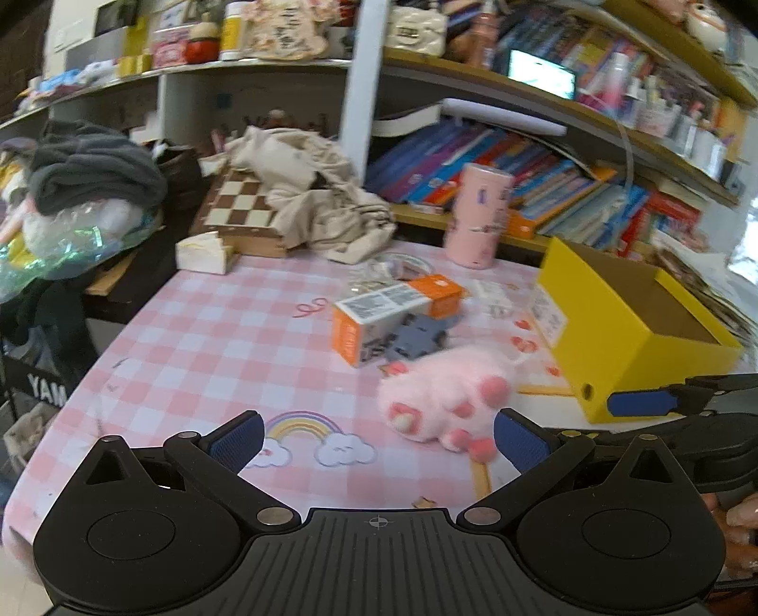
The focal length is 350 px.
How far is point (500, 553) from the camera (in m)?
0.05
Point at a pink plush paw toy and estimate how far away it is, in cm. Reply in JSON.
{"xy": [443, 395], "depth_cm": 24.7}
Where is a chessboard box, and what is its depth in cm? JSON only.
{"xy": [240, 204], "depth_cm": 48.1}
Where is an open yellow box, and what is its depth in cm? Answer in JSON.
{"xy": [630, 326], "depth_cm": 26.9}
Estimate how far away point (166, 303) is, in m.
0.37
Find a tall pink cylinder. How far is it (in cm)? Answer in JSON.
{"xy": [479, 213], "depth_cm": 52.0}
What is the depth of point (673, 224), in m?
0.64
